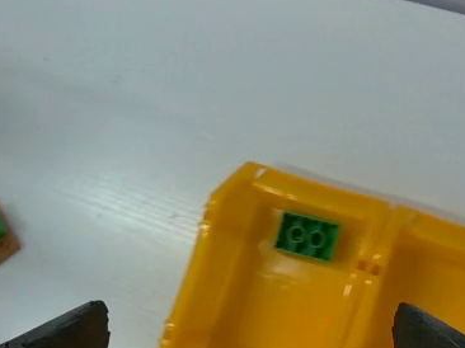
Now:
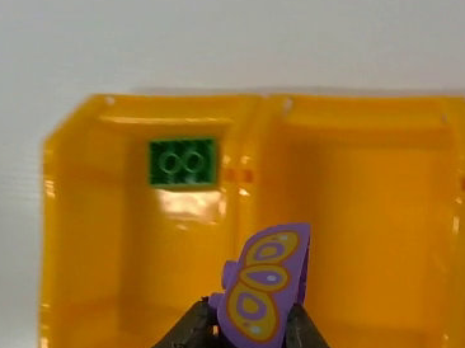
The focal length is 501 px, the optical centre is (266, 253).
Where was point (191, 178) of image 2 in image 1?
[310, 251]
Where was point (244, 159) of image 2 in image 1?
[376, 255]
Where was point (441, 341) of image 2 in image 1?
out of view
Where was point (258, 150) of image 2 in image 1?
[389, 251]
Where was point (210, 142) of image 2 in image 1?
[335, 227]
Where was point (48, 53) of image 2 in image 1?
[211, 114]
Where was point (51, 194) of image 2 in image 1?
[204, 236]
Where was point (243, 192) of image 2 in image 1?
[368, 281]
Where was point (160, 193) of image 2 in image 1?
[274, 254]
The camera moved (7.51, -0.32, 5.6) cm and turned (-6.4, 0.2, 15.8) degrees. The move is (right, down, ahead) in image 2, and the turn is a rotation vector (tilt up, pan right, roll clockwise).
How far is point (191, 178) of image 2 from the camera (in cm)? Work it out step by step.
Match in image 1: (310, 251)
Lens distortion: small
Without the rotation = (310, 251) rotated by (6.4, -0.2, -15.8) degrees = (299, 184)
Shift in x = 299 - 191 = 108 px
Pixels from centre = 299 - 266 = 33 px
Depth = (focal length × move right - pixels from centre × move ahead) / shift = (501 × 7.51 - 33 × 5.6) / 108 = (3762.51 - 184.8) / 108 = 3577.71 / 108 = 33.1 cm
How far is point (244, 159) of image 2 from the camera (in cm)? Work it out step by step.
Match in image 1: (376, 255)
Lens distortion: small
Without the rotation = (376, 255) rotated by (6.4, -0.2, -15.8) degrees = (364, 169)
Shift in x = 364 - 244 = 120 px
Pixels from centre = 364 - 266 = 98 px
Depth = (focal length × move right - pixels from centre × move ahead) / shift = (501 × 7.51 - 98 × 5.6) / 120 = (3762.51 - 548.8) / 120 = 3213.71 / 120 = 26.8 cm
